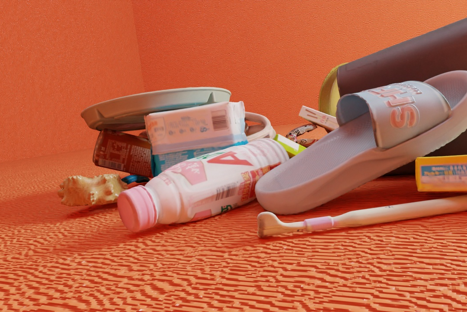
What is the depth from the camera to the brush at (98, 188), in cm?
59.5
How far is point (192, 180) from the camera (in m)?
0.394
